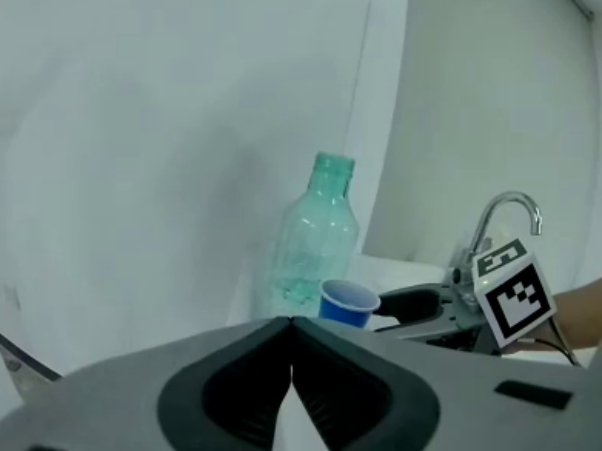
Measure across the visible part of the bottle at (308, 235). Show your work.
Real size ≈ 12.0 cm
Edges: (281, 229), (354, 247)
Size in the image = √((354 − 281)² + (247 − 229)²) = 75 px
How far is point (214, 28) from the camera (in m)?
0.43
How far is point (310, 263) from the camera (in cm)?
33.5
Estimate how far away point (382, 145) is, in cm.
47.0
